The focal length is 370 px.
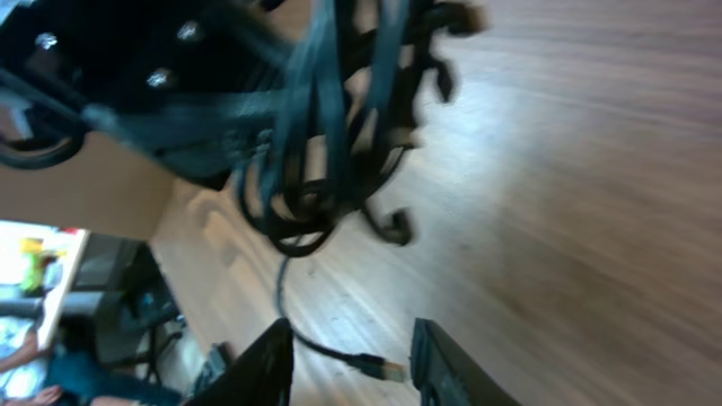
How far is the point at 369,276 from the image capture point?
381 millimetres

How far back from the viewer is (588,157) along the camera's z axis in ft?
0.882

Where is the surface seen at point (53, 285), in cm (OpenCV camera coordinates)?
(-145.8, 40.3, 173.8)

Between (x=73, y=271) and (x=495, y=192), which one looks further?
(x=73, y=271)

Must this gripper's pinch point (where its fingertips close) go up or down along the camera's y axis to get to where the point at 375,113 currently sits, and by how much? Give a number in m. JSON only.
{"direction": "up", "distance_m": 0.065}

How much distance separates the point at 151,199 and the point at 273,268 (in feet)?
1.436

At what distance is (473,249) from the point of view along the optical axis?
0.313 metres

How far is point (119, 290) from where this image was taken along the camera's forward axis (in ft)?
7.091

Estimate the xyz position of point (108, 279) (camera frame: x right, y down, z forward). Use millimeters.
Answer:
(-1450, 451, 2116)

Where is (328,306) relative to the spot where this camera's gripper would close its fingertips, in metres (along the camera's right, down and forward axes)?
(-0.032, 0.082, 0.316)

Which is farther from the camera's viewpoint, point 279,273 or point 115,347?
point 115,347

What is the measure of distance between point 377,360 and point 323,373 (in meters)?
0.079

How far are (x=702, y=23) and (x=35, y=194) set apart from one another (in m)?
0.900

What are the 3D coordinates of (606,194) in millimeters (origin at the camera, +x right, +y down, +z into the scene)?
(176, -5, 256)

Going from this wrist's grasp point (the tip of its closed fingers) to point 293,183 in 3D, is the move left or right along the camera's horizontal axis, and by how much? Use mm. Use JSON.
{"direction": "left", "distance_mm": 23}

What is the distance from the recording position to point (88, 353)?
187.1 cm

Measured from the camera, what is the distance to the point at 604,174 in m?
0.260

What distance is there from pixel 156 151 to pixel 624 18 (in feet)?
1.077

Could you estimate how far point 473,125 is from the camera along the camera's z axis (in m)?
0.337

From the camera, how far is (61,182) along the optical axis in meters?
0.659

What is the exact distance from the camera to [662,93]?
0.247 metres

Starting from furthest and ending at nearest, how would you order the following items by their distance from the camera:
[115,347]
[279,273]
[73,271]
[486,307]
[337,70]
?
[115,347] → [73,271] → [279,273] → [486,307] → [337,70]

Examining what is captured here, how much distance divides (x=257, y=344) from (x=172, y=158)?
101 millimetres

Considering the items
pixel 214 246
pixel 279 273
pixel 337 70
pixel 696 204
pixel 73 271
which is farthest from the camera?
pixel 73 271

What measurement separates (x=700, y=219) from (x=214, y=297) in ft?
1.906

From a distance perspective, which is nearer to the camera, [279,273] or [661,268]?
[661,268]

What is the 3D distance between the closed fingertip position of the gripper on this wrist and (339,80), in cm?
7.9
